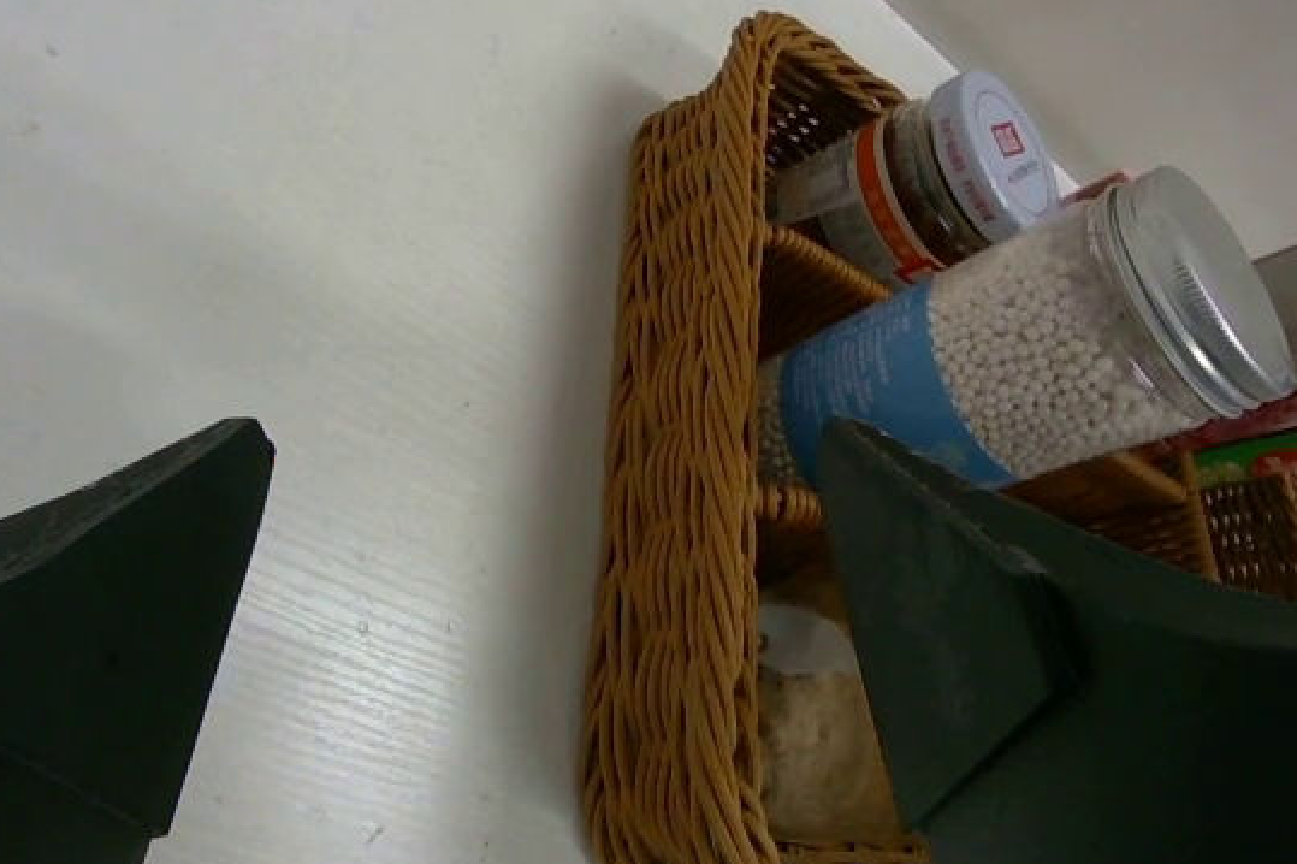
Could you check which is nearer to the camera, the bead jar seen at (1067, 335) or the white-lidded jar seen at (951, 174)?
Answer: the bead jar
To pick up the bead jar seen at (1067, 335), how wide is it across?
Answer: 2.2 in
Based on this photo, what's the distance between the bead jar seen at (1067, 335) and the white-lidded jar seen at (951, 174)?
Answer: 3.7 in
